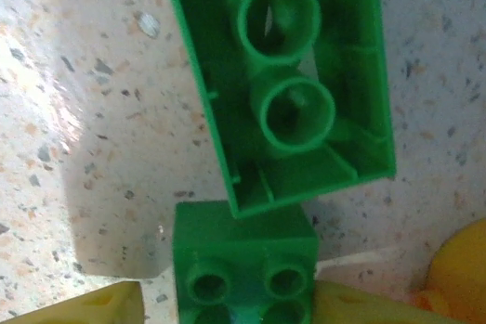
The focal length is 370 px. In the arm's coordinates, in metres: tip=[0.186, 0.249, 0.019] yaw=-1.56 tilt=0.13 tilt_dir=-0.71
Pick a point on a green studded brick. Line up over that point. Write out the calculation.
Green studded brick: pixel (242, 309)
Going straight down, the gripper lands at: (223, 299)
Offset right in the image ≈ 0.003 m
Offset up in the image ≈ 0.005 m, after correcting for the viewing angle (in raw pixels, the point is below the landing spot)
Image right, in the arm's axes = (cos(yaw), sin(yaw)) = (cos(-1.56), sin(-1.56)) = (0.011, -1.000)
Image up, in the arm's axes = (-sin(yaw), cos(yaw)) = (1.000, 0.011)
Move = offset right × image right + offset up × image up = 0.003 × (0.011, -1.000) + 0.005 × (1.000, 0.011) = (0.005, -0.003) m
Goal = tip + move = (0.186, 0.249) + (0.005, -0.003) = (0.191, 0.246) m
Distance to move = √(0.005² + (-0.003)²) = 0.006 m
Lined up before the move (within 0.02 m)? 0.006 < 0.02, so yes
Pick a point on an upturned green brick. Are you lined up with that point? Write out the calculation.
Upturned green brick: pixel (285, 69)
Going straight down, the gripper lands at: (223, 299)
Offset right in the image ≈ 0.011 m
Offset up in the image ≈ 0.058 m
Image right, in the arm's axes = (cos(yaw), sin(yaw)) = (cos(-1.56), sin(-1.56)) = (0.011, -1.000)
Image up, in the arm's axes = (-sin(yaw), cos(yaw)) = (1.000, 0.011)
Move = offset right × image right + offset up × image up = 0.011 × (0.011, -1.000) + 0.058 × (1.000, 0.011) = (0.058, -0.010) m
Goal = tip + move = (0.186, 0.249) + (0.058, -0.010) = (0.244, 0.239) m
Distance to move = √(0.058² + (-0.010)²) = 0.059 m
Lined up (within 0.02 m)? 0.059 ≥ 0.02, so no
